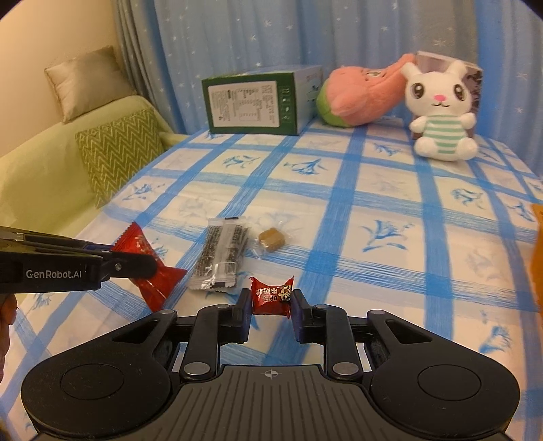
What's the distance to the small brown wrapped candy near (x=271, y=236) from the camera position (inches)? The z-distance from the camera to the small brown wrapped candy near (x=271, y=236) is 9.9 inches.
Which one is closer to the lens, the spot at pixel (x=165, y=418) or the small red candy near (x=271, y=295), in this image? For the spot at pixel (x=165, y=418) versus the small red candy near (x=271, y=295), closer to the camera is the spot at pixel (x=165, y=418).
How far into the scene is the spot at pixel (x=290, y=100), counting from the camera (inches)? The spot at pixel (x=290, y=100) has a depth from the camera of 16.6 inches.
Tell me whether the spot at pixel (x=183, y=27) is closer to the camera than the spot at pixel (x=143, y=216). no
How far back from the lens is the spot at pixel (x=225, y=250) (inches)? Measured from the camera, the spot at pixel (x=225, y=250) is 9.0 inches away.
